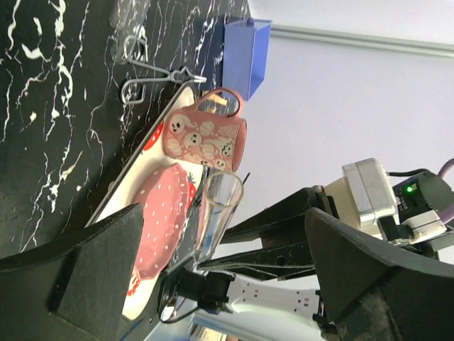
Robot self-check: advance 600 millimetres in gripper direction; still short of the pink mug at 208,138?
nope
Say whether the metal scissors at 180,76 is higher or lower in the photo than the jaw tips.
higher
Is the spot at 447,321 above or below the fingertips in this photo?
below
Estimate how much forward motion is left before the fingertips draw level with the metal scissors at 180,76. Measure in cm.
33.9
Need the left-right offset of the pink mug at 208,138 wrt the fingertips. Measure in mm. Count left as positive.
28
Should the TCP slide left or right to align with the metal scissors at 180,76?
left
